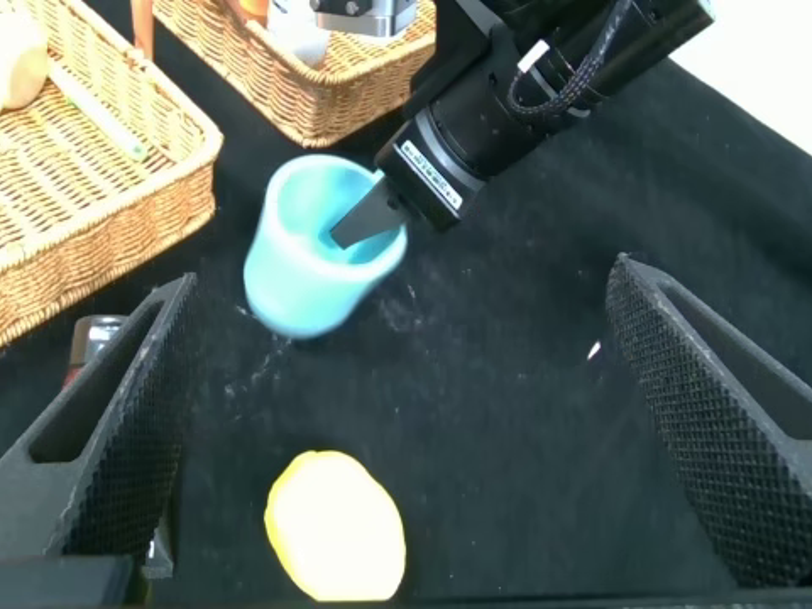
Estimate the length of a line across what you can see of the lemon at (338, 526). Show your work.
Actual size ≈ 6.7 cm
Edges: (264, 526), (403, 526)
Apparent size = 403 − 264 = 139 px
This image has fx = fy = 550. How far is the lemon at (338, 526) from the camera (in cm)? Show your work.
Distance from the camera = focal length × actual size ÷ apparent size = 550 × 6.7 ÷ 139 = 26.5 cm
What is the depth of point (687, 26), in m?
0.210
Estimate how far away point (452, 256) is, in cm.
43.5
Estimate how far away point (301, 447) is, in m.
0.323
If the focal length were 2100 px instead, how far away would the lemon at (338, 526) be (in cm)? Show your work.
Distance from the camera = focal length × actual size ÷ apparent size = 2100 × 6.7 ÷ 139 = 101.2 cm
